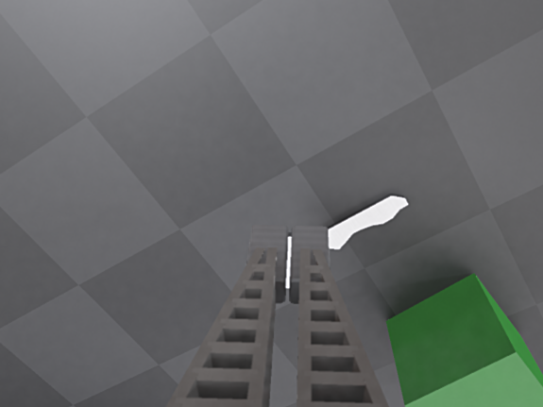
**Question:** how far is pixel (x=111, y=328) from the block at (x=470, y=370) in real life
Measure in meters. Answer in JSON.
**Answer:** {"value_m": 0.126}

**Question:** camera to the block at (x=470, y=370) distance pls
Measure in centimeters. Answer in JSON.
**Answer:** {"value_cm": 13.5}

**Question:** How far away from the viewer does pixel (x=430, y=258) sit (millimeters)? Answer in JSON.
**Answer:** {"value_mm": 159}

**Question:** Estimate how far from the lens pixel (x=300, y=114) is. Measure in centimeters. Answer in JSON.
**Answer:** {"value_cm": 13.8}

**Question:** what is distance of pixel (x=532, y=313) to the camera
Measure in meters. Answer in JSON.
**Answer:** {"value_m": 0.168}

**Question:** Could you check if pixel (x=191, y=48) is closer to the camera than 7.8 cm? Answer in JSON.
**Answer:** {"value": false}

